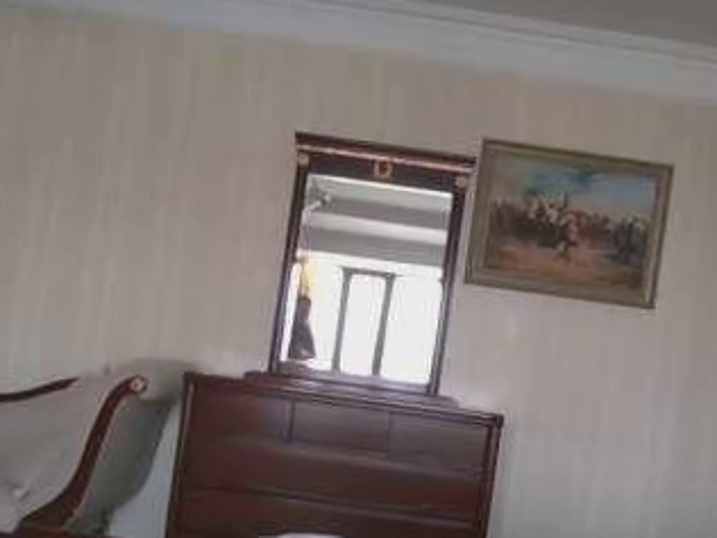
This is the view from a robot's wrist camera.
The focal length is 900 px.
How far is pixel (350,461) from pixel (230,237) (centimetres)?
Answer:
108.0 centimetres
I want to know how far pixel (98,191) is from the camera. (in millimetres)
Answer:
3680 millimetres
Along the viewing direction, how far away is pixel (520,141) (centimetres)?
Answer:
363.8 centimetres
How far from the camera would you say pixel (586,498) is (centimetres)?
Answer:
346.7 centimetres
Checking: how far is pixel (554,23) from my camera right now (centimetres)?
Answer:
362.1 centimetres
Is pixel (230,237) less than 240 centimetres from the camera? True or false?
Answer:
false
